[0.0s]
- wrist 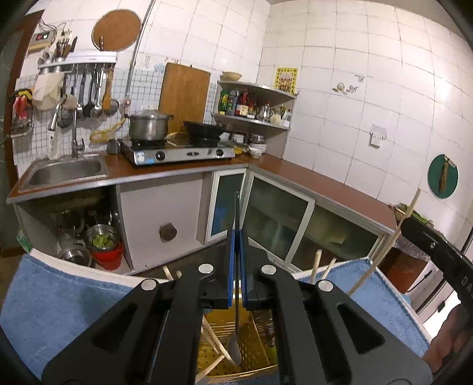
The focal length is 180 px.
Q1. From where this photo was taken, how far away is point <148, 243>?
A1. 1012mm.

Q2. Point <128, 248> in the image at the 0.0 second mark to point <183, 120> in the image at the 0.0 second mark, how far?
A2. 1051mm.

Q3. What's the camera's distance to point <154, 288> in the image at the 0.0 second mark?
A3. 64mm.

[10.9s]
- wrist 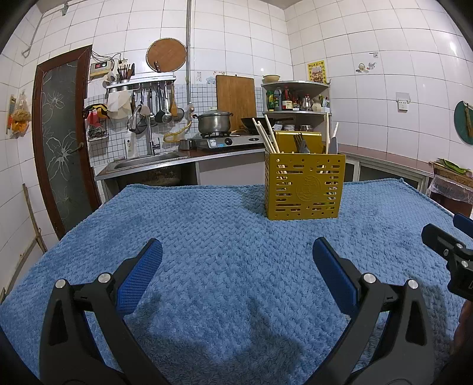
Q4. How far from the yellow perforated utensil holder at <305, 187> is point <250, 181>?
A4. 1054mm.

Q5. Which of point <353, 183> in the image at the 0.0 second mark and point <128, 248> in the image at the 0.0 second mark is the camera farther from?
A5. Point <353, 183> in the image at the 0.0 second mark.

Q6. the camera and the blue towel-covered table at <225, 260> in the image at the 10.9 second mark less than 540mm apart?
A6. Yep.

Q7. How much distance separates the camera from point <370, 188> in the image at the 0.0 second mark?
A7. 1198mm.

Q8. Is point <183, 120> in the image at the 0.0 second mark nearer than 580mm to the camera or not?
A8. Nope.

